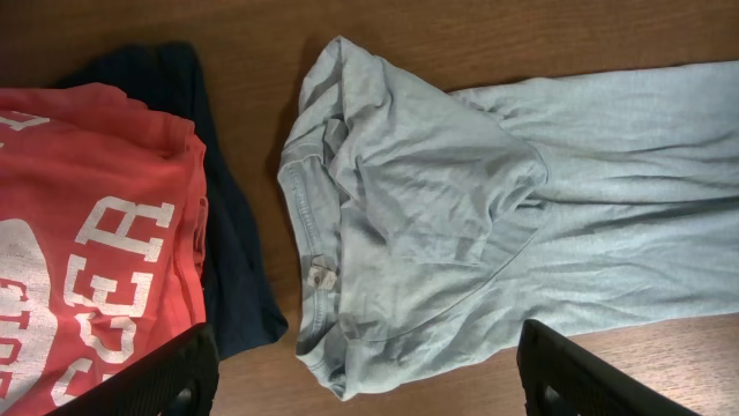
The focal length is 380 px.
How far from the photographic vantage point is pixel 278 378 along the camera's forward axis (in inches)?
12.93

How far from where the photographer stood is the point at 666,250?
1.079 feet

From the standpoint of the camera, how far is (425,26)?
1.166 feet

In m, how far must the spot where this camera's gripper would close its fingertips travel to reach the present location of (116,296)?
0.198

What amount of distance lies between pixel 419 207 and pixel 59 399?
27.7 centimetres

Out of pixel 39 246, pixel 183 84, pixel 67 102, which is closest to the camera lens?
pixel 39 246

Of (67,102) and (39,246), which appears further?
(67,102)

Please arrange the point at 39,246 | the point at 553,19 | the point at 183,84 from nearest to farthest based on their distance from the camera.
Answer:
the point at 39,246 → the point at 183,84 → the point at 553,19

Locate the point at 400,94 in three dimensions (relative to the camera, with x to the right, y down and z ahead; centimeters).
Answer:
(2.6, -10.0, 32.7)

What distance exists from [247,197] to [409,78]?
0.590 feet

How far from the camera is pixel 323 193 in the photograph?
0.333 metres

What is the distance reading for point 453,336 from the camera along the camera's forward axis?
1.079 ft

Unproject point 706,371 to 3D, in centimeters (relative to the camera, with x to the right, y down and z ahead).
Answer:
(29.4, 14.2, 32.5)

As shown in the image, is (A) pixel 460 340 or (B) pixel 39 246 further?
(A) pixel 460 340

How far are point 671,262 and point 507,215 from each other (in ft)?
0.503

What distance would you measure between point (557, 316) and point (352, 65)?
0.921ft

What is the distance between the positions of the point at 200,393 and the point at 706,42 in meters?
0.488

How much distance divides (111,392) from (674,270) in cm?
41.1

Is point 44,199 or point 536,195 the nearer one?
point 44,199

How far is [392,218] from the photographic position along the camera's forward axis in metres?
0.315

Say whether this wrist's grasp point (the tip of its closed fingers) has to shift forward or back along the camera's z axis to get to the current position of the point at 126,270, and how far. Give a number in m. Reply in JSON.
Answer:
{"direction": "forward", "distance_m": 0.127}

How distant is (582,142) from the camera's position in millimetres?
338

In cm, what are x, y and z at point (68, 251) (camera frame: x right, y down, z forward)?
(-18.2, 2.6, 22.3)

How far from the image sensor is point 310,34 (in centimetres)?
35.6

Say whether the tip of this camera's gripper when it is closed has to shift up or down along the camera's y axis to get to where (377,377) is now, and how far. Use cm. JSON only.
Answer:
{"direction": "down", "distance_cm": 10.3}

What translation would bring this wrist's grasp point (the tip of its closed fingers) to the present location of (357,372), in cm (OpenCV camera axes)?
(-1.0, 9.8, 20.6)

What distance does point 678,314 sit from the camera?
0.323 metres
